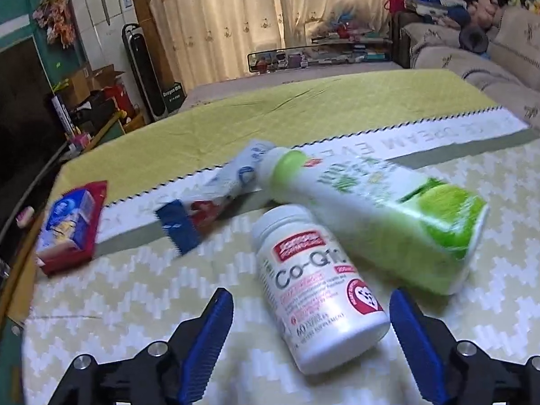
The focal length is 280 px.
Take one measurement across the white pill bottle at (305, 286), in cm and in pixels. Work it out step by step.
Physical span: about 4.3 cm
Endpoints: (269, 305), (352, 263)
Span in pixels = sqrt((352 - 269)^2 + (305 - 263)^2) = 93 px
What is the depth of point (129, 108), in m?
1.736
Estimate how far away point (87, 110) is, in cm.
125.7
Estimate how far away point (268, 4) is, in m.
1.948
